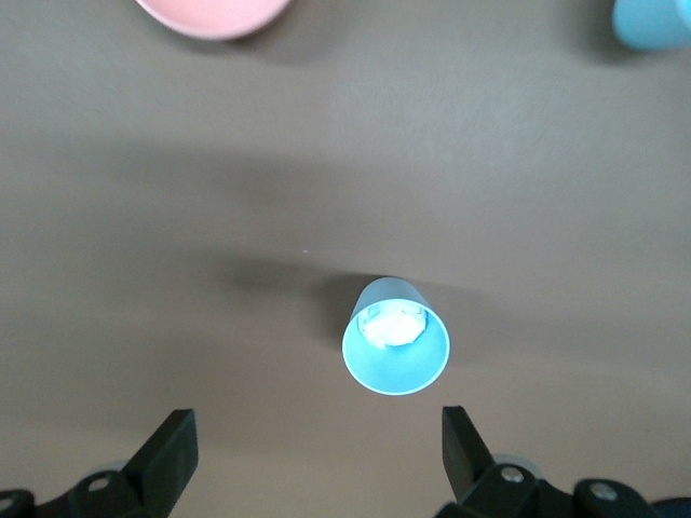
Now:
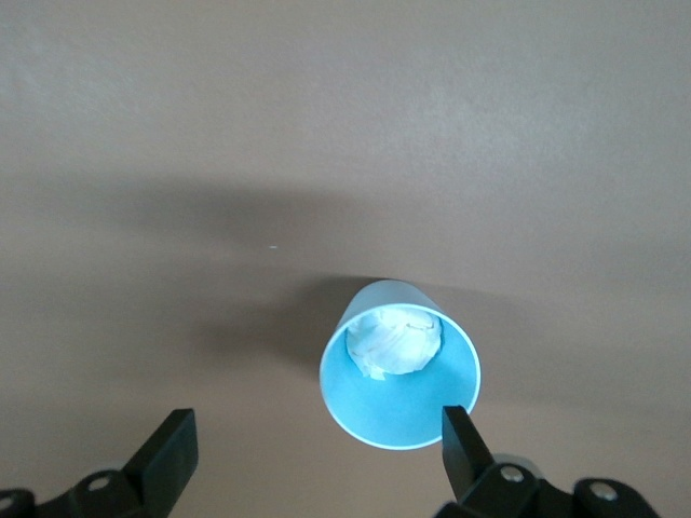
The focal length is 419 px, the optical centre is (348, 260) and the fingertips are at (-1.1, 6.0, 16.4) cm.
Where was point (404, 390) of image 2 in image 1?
[398, 356]
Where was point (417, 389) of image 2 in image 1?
[407, 356]
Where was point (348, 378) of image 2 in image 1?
[358, 346]
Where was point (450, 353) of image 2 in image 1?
[431, 332]
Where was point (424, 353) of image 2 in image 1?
[414, 331]
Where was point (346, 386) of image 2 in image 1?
[357, 351]
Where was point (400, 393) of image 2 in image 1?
[395, 358]
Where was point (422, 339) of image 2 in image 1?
[412, 321]
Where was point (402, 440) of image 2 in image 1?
[396, 386]
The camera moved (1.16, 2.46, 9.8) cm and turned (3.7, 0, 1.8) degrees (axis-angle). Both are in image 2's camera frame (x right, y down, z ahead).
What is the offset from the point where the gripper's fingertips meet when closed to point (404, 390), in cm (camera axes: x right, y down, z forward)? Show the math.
Match in image 1: (398, 356)
Lens distortion: small
With the camera's turn undone = (398, 356) rotated by (-3.7, 0, -1.8) degrees = (402, 383)
Disparity in y = 383 - 390 = -7 px, too small to triangulate
Depth ~ 24.3 cm
Right of the camera = (x - centre x) * depth / focal length = (404 - 348) * 24.3 / 419 = 3.2 cm
Down from the camera = (y - centre y) * depth / focal length = (390 - 260) * 24.3 / 419 = 7.5 cm
Offset = (right, down, depth) - fingertips = (3.2, 7.5, 24.3) - (-1.1, 6.0, 16.4) = (4.3, 1.5, 7.9) cm
Between the fingers? no
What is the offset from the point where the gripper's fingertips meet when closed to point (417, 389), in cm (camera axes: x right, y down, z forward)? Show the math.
Match in image 1: (407, 356)
Lens distortion: small
With the camera's turn undone = (407, 356) rotated by (-3.7, 0, -1.8) degrees = (411, 383)
Disparity in x = 411 - 417 = -6 px, too small to triangulate
Depth ~ 23.9 cm
Right of the camera = (x - centre x) * depth / focal length = (417 - 348) * 23.9 / 419 = 3.9 cm
Down from the camera = (y - centre y) * depth / focal length = (389 - 260) * 23.9 / 419 = 7.4 cm
Offset = (right, down, depth) - fingertips = (3.9, 7.4, 23.9) - (-1.1, 6.0, 16.4) = (5.0, 1.4, 7.5) cm
Between the fingers? no
